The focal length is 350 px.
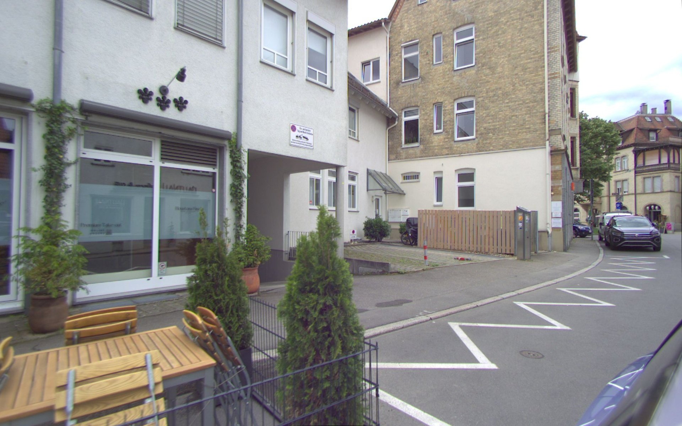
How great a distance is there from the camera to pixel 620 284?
301 inches

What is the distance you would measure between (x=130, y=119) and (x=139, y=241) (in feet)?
8.96

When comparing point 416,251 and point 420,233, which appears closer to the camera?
point 416,251

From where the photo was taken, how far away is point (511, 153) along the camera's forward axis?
51.5 ft

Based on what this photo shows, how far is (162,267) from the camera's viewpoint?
6.53 metres

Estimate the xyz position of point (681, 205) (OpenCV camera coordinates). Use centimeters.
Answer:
(4261, -38, 4352)

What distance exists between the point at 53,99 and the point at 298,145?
15.5ft

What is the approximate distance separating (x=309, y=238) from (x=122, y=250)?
6.57 meters

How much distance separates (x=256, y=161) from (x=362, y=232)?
21.0 ft

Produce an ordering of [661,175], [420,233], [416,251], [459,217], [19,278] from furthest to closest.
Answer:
[661,175] > [420,233] > [459,217] > [416,251] > [19,278]

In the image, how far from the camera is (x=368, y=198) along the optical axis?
680 inches

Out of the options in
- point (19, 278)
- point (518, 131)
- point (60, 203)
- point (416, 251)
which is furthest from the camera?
point (518, 131)

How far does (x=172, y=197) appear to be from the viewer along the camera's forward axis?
6.75 metres

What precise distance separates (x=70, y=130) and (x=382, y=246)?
10.9 meters

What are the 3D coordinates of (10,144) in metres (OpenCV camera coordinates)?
(-4.66, -0.88, 5.04)

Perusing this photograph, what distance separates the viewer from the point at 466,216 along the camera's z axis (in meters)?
13.4

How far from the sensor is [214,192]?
7.38 m

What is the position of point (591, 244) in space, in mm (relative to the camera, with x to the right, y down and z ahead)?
(13024, 1727, 17975)

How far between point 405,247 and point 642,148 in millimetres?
50618

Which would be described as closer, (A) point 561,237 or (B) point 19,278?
(B) point 19,278

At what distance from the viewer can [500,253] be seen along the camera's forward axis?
40.8 feet

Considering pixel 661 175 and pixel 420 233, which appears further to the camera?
pixel 661 175

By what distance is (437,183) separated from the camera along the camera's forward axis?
17.8 meters
